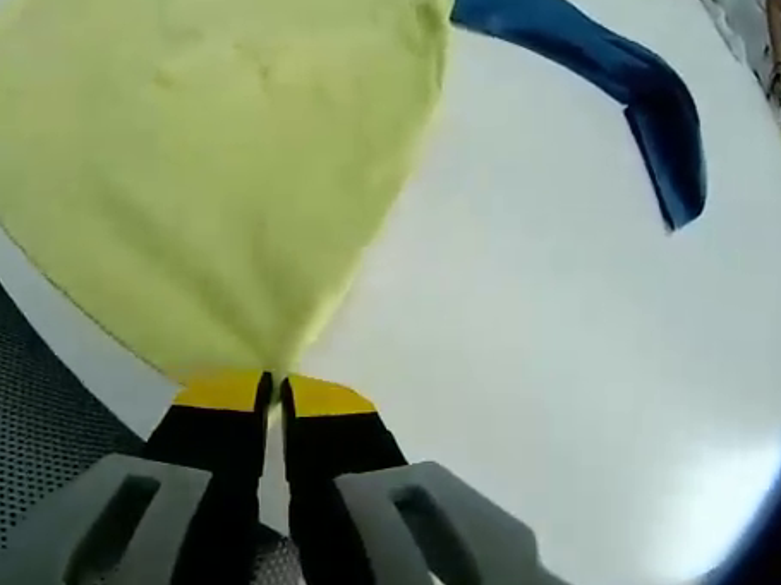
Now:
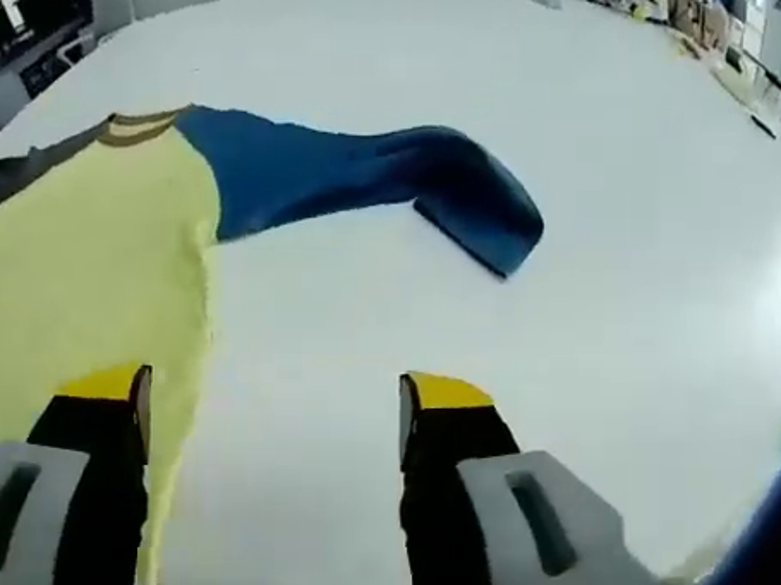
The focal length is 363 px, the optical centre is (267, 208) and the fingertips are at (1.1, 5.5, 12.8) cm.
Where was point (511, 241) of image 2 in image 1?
[680, 200]
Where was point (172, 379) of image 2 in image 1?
[376, 144]
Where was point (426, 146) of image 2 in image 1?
[654, 69]
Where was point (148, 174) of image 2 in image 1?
out of view
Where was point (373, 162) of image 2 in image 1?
[607, 47]
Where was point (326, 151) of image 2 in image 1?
[560, 9]
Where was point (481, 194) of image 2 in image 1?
[678, 143]
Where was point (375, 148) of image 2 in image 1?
[611, 37]
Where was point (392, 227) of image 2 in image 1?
[601, 118]
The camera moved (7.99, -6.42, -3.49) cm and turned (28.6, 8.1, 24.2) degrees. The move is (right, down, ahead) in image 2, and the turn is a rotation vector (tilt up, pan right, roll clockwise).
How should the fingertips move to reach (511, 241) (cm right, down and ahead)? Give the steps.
In image 1: (680, 200)
Lens distortion: too large to triangulate
Depth ~ 20.0 cm
Right of the camera ~ 16.1 cm
Down from the camera ~ 2.2 cm
Offset = (right, down, depth) - fingertips = (16.1, 2.2, 20.0) - (1.1, 5.5, 12.8) = (15.0, -3.3, 7.2) cm
Between the fingers? no
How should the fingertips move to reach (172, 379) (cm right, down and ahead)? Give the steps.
In image 1: (376, 144)
Lens distortion: too large to triangulate
Depth ~ 18.8 cm
Right of the camera ~ -5.5 cm
Down from the camera ~ 9.9 cm
Offset = (right, down, depth) - fingertips = (-5.5, 9.9, 18.8) - (1.1, 5.5, 12.8) = (-6.6, 4.4, 6.0) cm
Between the fingers? no
